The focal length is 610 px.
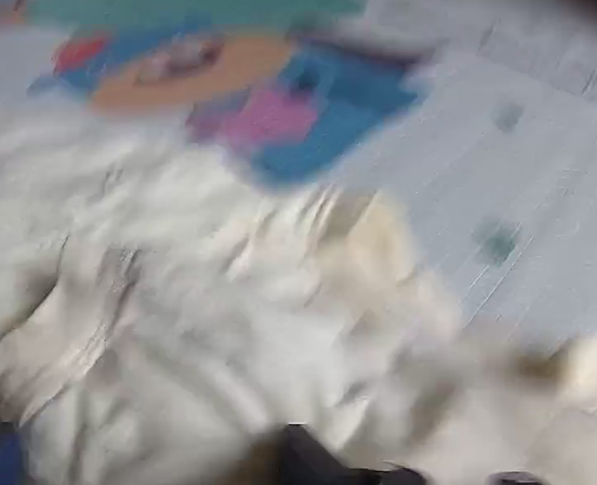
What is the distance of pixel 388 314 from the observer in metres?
0.243

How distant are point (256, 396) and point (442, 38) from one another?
0.430 m

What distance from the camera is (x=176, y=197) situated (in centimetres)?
27.2

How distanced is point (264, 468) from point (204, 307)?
5.3 centimetres

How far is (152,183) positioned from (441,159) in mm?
163

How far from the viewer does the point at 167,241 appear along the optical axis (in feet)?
0.818

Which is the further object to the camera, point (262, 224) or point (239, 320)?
point (262, 224)

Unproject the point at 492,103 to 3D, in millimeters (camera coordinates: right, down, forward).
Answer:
(138, -96, 407)

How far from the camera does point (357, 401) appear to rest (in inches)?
6.93

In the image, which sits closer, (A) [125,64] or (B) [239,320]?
(B) [239,320]

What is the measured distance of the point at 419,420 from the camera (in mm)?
172

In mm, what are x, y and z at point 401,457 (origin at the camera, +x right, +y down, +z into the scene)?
(31, 58, 162)

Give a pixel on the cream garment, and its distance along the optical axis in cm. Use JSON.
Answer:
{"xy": [159, 312], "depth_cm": 18.0}

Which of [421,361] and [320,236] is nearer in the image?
[421,361]

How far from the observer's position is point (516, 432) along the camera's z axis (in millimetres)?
169

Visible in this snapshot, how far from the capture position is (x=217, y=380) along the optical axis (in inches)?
6.36

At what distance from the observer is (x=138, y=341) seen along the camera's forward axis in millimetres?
173

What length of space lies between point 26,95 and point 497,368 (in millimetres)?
342
